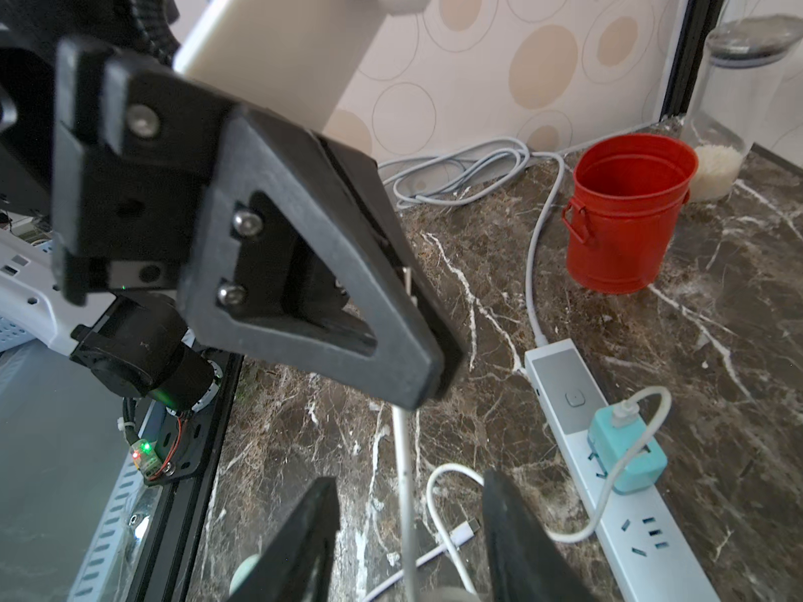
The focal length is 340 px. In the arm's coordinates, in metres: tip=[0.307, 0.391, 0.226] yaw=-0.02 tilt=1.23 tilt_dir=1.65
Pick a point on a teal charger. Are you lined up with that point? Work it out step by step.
Teal charger: pixel (627, 453)
Going straight down, the gripper lands at: (481, 582)
Gap right in the image ≈ 0.096 m
Gap up in the image ≈ 0.045 m
Image right, in the arm's axes = (cos(yaw), sin(yaw)) = (cos(-0.02), sin(-0.02)) = (1.000, -0.020)
Image up, in the arm's axes = (-sin(yaw), cos(yaw)) = (0.020, 1.000)
Move = gap right × image right + gap up × image up = 0.096 × (1.000, -0.020) + 0.045 × (0.020, 1.000) = (0.097, 0.043) m
Target = tip + move = (0.307, 0.391) + (0.097, 0.043) = (0.404, 0.434) m
Length of the move = √(0.097² + 0.043²) = 0.106 m
Lined up (within 0.02 m)? 0.106 ≥ 0.02, so no
